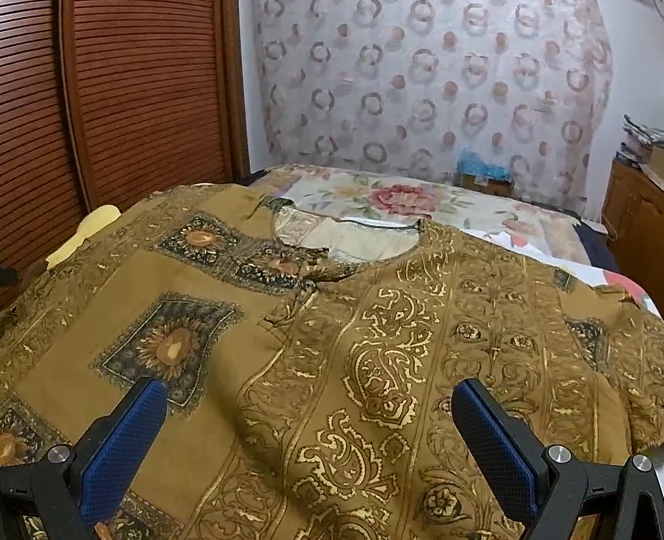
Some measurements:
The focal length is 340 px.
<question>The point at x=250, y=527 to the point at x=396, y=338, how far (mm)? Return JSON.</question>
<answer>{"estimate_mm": 175}</answer>
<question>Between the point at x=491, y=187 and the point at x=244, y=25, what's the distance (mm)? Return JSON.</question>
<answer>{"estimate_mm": 1776}</answer>
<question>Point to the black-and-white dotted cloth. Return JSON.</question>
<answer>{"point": null}</answer>
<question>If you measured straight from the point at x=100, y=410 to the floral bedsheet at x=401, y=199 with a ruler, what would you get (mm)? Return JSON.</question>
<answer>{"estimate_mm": 1169}</answer>
